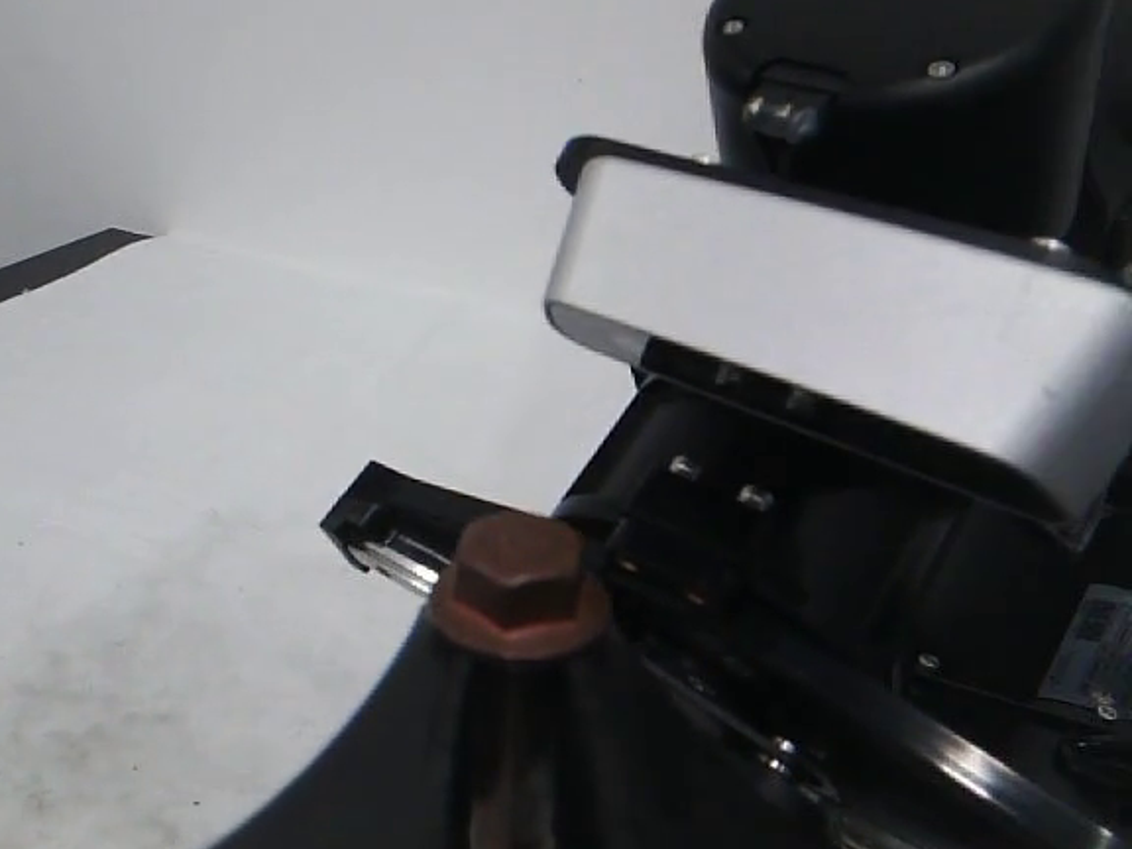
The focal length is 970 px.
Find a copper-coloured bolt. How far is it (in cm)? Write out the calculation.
Location: (508, 633)
Opposite edges: (444, 568), (610, 609)
Size in pixels = sqrt((610 - 444)^2 + (609 - 568)^2) = 171 px
Actual size ≈ 2.0 cm
Depth = focal length * actual size / size in pixels = 970 * 2.0 / 171 = 11.3 cm
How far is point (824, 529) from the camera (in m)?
0.160
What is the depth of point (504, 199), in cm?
75.9
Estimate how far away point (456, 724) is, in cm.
8.9
